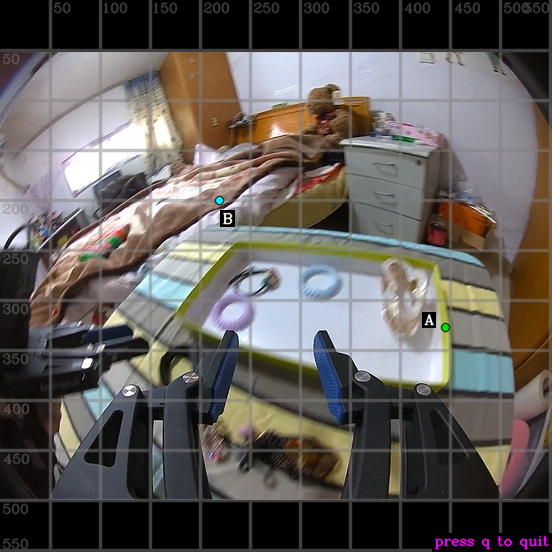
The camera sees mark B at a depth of 30.7 inches.
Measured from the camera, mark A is 5.7 inches away.
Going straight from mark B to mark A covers 32.4 inches.
